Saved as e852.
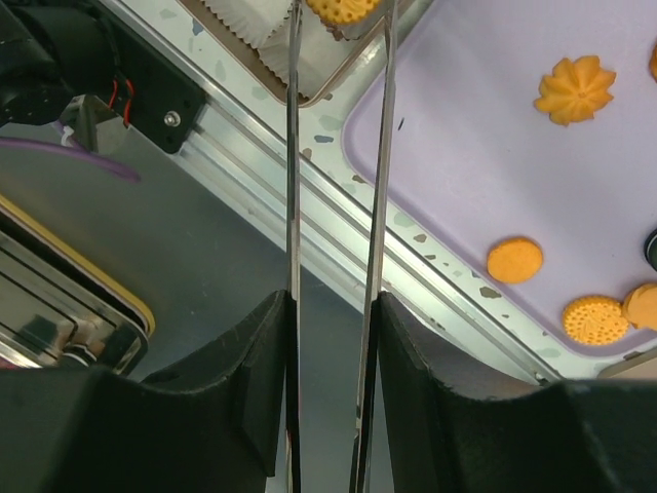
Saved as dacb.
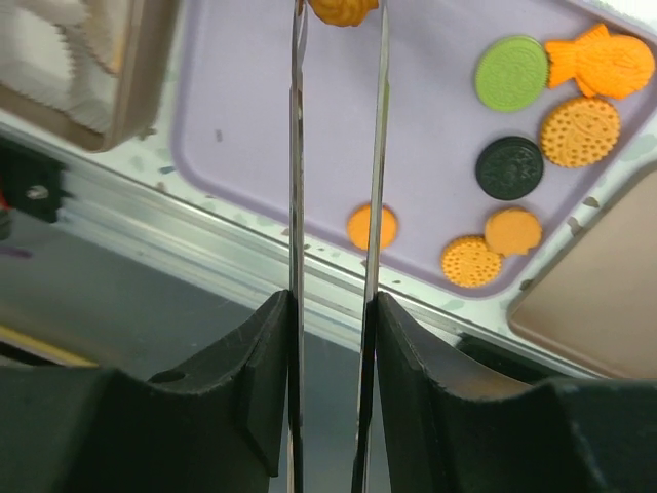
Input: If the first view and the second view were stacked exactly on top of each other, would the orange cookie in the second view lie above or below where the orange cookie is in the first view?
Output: above
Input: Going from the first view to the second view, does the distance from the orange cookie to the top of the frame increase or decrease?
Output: decrease
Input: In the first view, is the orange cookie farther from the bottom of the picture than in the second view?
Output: no
